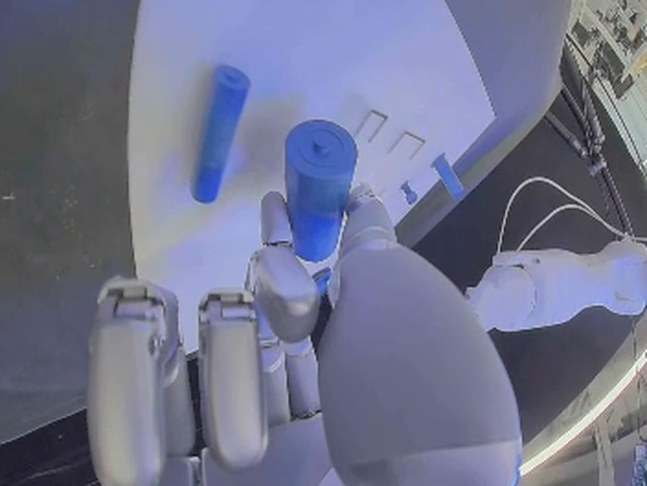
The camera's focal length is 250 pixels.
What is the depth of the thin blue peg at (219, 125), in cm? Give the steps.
Real size ~ 4.8 cm
Edges: (201, 201), (234, 68)
Size in the image = sqrt((234 - 201)**2 + (201 - 68)**2) = 137 px
Depth = focal length * real size / size in the image = 250 * 4.8 / 137 = 8.8 cm
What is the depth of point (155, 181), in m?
0.094
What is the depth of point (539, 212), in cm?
55.5
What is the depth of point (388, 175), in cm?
22.3
